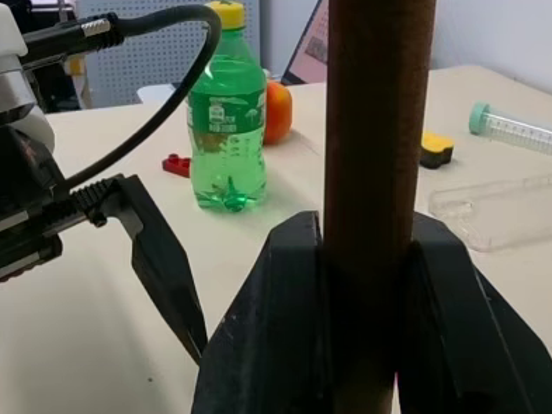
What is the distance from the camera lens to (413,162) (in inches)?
2.78

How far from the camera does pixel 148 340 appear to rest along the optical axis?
320mm

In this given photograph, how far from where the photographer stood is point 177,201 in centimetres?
47.6

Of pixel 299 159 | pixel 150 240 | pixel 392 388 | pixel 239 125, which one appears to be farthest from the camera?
pixel 299 159

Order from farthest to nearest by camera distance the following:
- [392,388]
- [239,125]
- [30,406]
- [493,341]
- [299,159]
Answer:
[299,159], [239,125], [30,406], [392,388], [493,341]

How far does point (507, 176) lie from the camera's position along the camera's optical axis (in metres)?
0.519

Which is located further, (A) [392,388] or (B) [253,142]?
(B) [253,142]

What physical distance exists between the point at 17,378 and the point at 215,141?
0.210m

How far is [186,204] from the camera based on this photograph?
471 millimetres

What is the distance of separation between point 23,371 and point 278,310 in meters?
0.278

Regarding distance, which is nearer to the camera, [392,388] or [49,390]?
[392,388]

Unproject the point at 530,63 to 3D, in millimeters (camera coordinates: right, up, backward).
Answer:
(366, 206, -769)

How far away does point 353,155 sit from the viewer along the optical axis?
69mm

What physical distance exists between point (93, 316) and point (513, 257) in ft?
0.959

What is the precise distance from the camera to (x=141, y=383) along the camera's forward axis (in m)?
0.293

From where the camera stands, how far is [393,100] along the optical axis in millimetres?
66

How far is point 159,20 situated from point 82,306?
215mm

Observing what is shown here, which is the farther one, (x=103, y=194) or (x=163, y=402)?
(x=163, y=402)

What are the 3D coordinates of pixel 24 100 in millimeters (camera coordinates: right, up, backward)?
(-68, 29, -151)

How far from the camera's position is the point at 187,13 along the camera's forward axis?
0.654ft

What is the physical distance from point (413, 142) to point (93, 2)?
143.4 cm

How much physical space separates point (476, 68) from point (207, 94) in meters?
0.591

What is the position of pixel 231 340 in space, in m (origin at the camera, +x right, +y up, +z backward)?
(-0.005, -0.016, -0.066)
